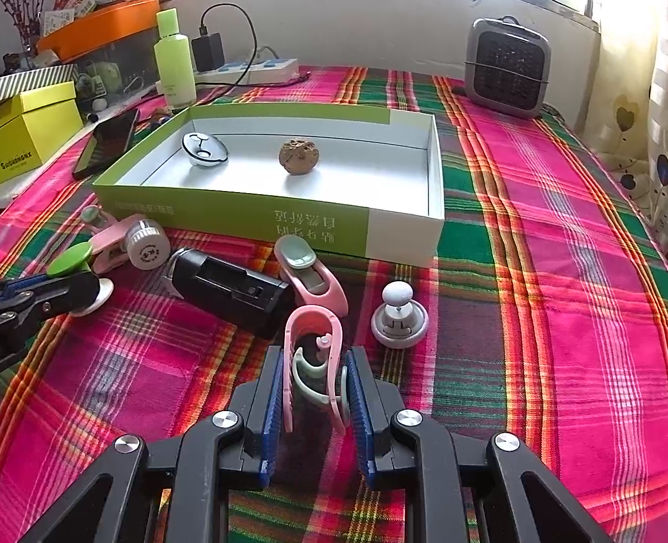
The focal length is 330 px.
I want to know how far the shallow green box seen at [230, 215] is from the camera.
180 millimetres.
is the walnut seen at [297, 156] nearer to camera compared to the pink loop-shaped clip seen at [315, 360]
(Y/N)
N.
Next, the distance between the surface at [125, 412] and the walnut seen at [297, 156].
197 millimetres.
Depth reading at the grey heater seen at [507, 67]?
319 millimetres.
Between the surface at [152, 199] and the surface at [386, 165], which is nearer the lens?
The surface at [152, 199].
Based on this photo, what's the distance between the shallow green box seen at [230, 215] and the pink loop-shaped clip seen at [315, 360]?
105 millimetres.
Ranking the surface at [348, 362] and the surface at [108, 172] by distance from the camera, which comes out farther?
The surface at [108, 172].
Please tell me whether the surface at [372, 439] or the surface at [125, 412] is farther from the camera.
The surface at [125, 412].
